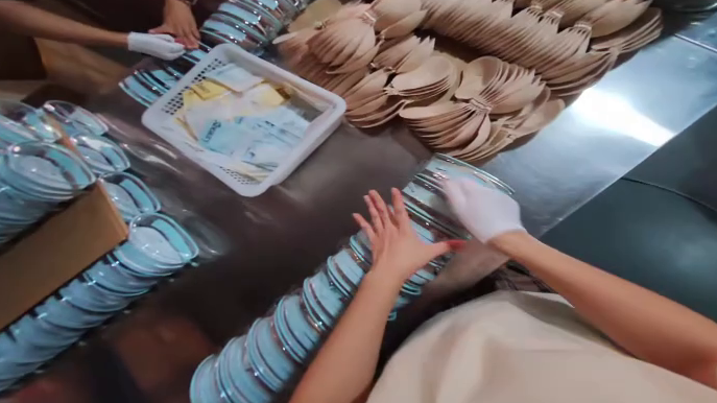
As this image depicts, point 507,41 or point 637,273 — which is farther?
point 637,273

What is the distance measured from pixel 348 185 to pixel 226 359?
0.450 m

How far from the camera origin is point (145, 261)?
755mm

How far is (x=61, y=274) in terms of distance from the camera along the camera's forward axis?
2.379ft

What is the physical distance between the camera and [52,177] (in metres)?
0.746

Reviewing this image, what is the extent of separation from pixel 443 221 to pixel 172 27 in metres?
0.837

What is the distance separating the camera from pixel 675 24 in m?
0.541

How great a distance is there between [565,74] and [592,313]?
1.633 ft

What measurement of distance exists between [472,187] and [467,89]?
31.3 cm

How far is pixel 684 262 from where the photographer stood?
129.1cm

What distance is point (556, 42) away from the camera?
0.520 metres

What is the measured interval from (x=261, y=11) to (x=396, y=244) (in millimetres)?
789

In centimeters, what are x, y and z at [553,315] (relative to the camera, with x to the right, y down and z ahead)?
(23.2, 17.5, 41.9)

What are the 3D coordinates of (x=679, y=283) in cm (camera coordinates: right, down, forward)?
(130.8, 43.5, 138.6)

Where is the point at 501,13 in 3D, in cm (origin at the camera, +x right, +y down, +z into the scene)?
(27.7, -47.8, 55.6)

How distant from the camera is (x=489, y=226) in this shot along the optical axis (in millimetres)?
439

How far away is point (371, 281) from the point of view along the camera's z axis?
47.0 cm

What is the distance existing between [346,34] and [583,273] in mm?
588

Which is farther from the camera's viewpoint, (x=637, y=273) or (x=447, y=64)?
(x=637, y=273)

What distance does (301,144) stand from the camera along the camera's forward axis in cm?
64.0
